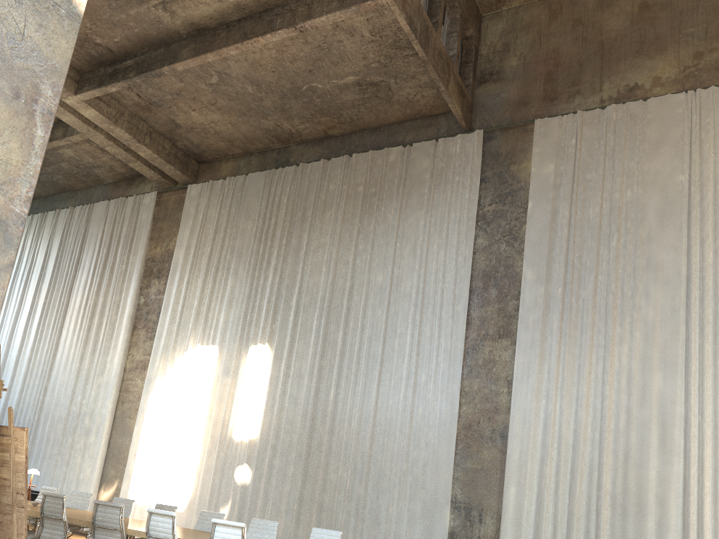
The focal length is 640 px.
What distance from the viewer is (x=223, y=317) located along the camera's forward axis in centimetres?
1410

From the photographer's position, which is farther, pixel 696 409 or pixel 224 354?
pixel 224 354

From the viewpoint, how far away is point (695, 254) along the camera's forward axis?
9842 millimetres

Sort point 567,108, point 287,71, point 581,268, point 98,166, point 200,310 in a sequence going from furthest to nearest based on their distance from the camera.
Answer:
point 98,166 → point 200,310 → point 287,71 → point 567,108 → point 581,268

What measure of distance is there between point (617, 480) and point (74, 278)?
1452 centimetres

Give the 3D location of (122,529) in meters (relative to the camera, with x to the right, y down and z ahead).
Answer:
(-2.59, 2.82, 6.61)

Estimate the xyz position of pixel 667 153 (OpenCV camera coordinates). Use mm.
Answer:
(5013, -1860, 10752)

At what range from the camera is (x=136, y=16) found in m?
12.1

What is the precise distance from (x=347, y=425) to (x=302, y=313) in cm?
265

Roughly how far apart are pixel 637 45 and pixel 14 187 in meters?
11.0

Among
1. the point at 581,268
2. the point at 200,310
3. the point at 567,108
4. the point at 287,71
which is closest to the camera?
the point at 581,268

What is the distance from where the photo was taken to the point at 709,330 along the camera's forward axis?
30.7ft

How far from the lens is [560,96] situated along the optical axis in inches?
487

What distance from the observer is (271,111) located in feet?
46.8

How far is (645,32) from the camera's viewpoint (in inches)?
474

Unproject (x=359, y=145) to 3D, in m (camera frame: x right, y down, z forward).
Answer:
(0.00, -2.67, 14.35)

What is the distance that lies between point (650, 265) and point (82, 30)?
11044 millimetres

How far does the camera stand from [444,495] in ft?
33.5

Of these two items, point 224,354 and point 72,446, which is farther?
point 72,446

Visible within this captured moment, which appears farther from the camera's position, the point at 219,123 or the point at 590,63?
the point at 219,123

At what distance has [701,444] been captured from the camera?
874cm

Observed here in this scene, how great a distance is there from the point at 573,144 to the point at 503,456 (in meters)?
5.60

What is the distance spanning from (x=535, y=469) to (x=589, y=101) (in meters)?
6.70
